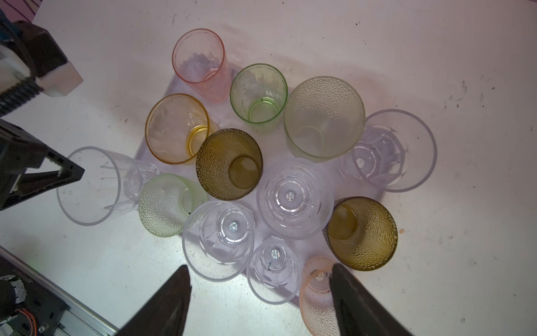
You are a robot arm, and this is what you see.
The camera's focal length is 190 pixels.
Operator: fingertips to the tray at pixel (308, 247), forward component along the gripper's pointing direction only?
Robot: 14.2 cm
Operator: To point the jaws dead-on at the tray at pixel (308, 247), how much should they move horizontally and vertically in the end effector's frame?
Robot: 7.3 cm right, 14.0 cm down
